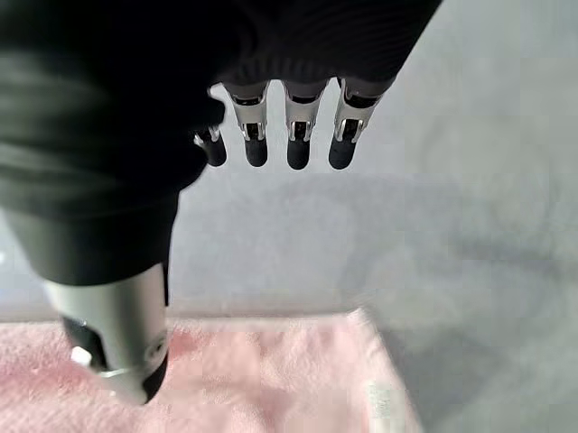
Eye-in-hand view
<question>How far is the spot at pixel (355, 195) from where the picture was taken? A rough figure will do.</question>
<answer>~30 cm</answer>
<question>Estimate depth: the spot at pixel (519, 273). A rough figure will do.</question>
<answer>~39 cm</answer>
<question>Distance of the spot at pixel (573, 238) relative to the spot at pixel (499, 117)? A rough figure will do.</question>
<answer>~23 cm</answer>
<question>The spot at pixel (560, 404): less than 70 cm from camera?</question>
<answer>Yes</answer>
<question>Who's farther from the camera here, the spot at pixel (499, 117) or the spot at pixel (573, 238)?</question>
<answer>The spot at pixel (573, 238)</answer>
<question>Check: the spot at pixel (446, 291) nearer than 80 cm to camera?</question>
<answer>Yes</answer>
